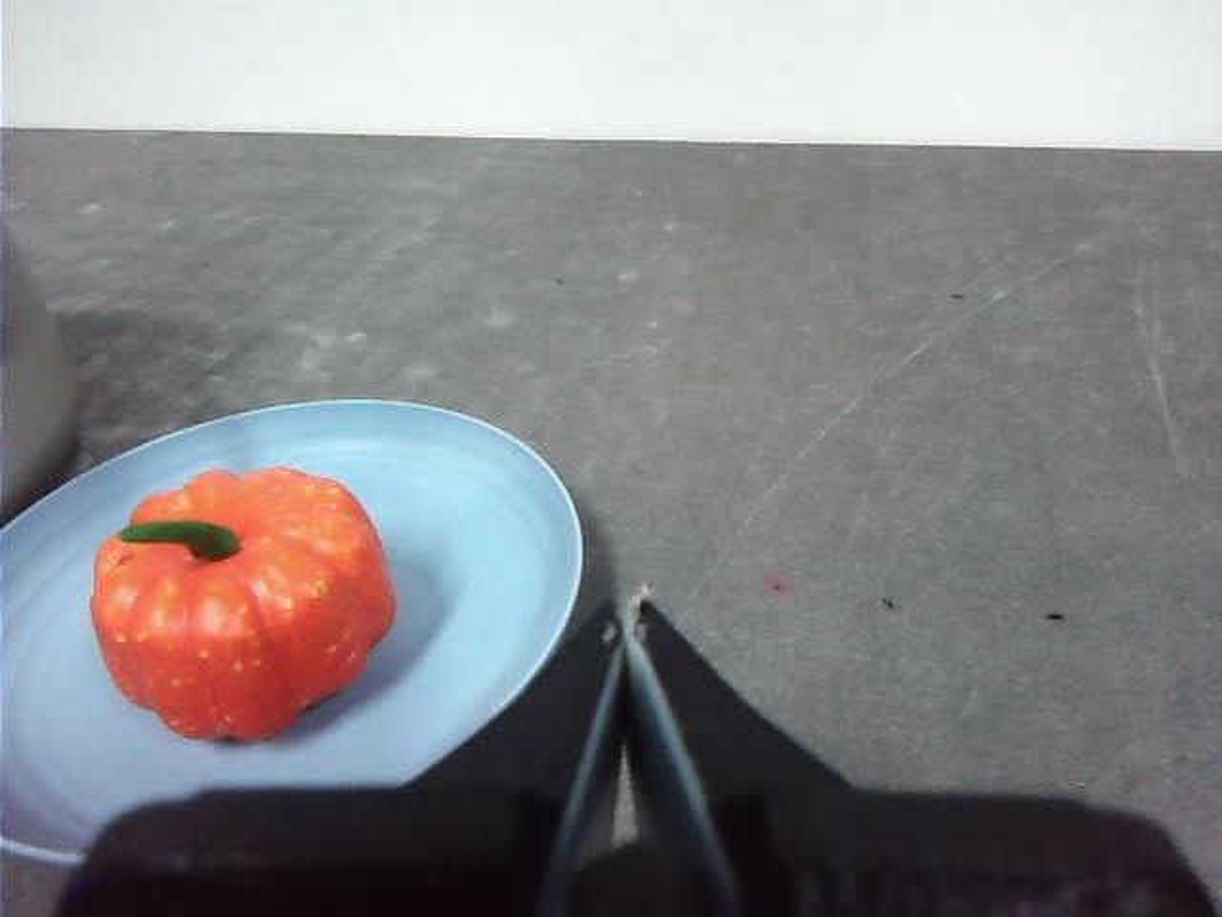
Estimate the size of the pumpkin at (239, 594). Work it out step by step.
Actual size ≈ 7.7 cm
Edge pixels: (189, 481), (294, 718)
Apparent size = √((294 − 189)² + (718 − 481)²) = 259 px
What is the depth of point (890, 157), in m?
0.680
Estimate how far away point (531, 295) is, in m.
0.492
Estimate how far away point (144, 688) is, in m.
0.232
